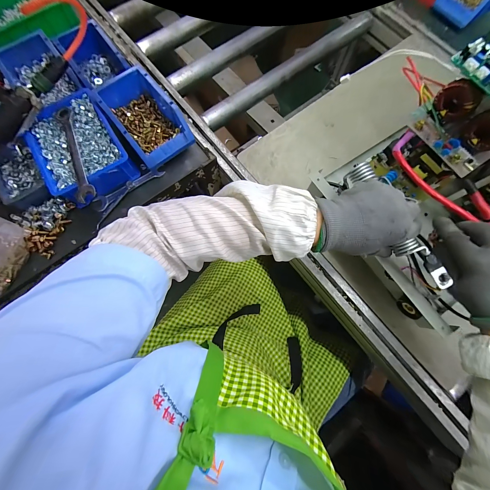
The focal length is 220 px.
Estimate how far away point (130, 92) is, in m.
0.422
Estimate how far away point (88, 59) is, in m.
0.463
